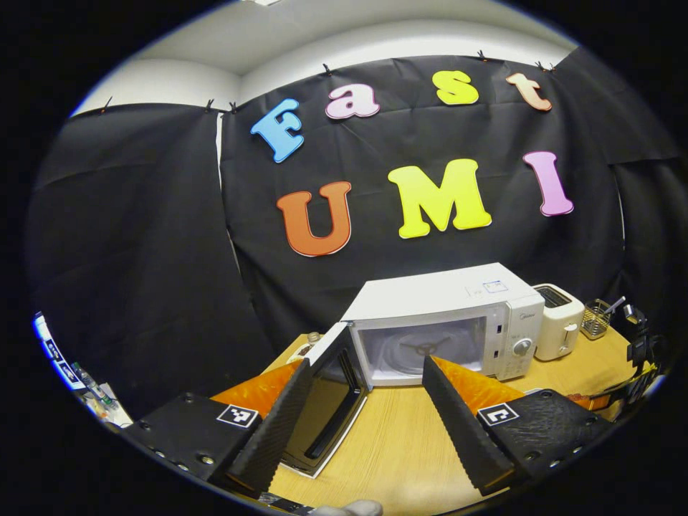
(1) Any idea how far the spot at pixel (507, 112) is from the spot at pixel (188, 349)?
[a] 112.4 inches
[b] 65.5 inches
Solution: b
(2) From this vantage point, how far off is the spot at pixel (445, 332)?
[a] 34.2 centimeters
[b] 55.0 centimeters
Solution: b
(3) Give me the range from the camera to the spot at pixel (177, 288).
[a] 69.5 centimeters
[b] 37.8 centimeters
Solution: a
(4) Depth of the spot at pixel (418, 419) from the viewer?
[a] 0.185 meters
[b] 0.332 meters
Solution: b
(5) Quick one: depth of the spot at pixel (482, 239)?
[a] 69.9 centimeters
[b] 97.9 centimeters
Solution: a
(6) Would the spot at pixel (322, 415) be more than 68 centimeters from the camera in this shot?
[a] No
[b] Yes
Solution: a
